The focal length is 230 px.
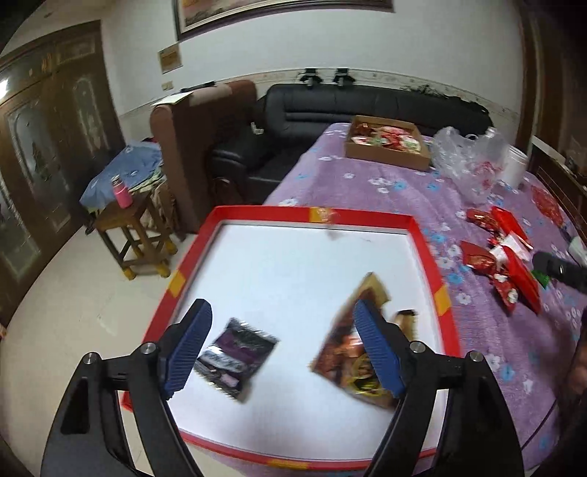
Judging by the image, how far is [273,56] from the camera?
1.383 meters

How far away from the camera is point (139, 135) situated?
2.330m

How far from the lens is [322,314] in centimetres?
19.9

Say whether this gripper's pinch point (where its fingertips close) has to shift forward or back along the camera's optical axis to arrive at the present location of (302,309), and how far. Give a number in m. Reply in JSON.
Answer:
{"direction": "forward", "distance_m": 0.074}

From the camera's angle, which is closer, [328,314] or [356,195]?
[328,314]

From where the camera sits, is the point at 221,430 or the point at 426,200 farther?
the point at 426,200

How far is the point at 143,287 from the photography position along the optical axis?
48.16 inches

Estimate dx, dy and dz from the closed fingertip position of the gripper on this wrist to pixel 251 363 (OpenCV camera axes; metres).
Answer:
(-0.024, 0.061, 0.027)

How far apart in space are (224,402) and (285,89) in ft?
5.776

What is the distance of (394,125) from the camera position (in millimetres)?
610

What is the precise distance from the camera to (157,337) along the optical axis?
0.570ft

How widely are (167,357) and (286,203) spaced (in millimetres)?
292

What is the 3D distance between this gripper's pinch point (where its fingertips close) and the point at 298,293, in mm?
91

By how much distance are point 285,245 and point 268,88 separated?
6.062ft

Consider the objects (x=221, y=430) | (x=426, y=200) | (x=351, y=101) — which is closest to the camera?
(x=221, y=430)

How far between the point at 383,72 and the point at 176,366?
6.267 ft

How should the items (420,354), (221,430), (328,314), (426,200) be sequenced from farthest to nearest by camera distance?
(426,200), (328,314), (221,430), (420,354)

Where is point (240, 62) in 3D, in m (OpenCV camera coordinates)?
(-0.361, -1.531, 1.479)

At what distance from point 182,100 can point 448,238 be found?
126.1 cm

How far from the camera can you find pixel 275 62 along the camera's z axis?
55.84 inches

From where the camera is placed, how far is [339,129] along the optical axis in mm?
638

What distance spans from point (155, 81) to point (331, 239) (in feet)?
8.985

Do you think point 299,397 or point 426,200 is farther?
point 426,200

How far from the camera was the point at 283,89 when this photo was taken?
1.402 m

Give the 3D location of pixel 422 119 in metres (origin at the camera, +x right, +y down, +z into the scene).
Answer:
(0.952, -0.820, 1.157)

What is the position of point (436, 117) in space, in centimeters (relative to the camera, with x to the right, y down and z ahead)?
(105.5, -84.1, 111.4)

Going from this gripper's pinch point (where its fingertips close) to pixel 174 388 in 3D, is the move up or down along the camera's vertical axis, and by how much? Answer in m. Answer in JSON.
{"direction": "down", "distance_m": 0.018}
